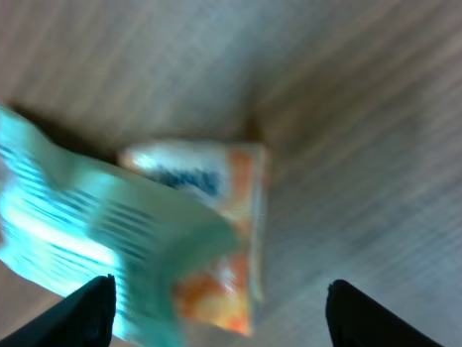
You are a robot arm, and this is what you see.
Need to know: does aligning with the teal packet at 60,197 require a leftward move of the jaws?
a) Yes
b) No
a) Yes
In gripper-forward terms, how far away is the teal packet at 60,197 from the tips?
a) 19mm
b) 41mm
b) 41mm
